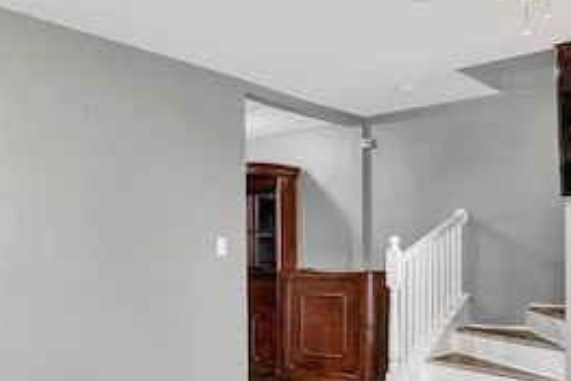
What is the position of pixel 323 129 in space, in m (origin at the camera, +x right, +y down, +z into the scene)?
(0.34, -0.61, 7.14)

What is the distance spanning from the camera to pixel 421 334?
5.39 metres

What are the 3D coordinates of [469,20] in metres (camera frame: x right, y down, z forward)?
(1.03, -0.97, 4.29)

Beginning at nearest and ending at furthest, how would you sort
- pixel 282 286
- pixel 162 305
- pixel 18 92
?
pixel 18 92
pixel 162 305
pixel 282 286

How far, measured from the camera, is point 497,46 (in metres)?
4.87

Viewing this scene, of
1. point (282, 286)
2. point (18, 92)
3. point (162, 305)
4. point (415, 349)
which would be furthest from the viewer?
point (282, 286)

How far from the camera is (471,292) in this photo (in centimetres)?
618

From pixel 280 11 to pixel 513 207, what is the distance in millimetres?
3160

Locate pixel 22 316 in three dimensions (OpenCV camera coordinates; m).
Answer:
(-1.52, 0.73, 3.46)

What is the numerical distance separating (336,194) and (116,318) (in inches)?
136

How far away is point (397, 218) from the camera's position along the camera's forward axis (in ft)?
22.0

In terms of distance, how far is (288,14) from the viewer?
3959 millimetres

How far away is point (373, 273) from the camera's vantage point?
6.08 m

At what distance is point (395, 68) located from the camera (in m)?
5.23

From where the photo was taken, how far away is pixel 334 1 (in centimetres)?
383

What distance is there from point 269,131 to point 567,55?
11.0 ft

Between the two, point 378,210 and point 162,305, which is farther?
point 378,210

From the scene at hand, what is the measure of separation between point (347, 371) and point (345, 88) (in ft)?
8.29

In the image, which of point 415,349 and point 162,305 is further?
point 415,349

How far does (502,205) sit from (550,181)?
16.1 inches

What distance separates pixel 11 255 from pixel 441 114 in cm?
440

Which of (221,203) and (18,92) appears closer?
(18,92)

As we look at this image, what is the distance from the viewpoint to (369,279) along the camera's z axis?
5.96 metres
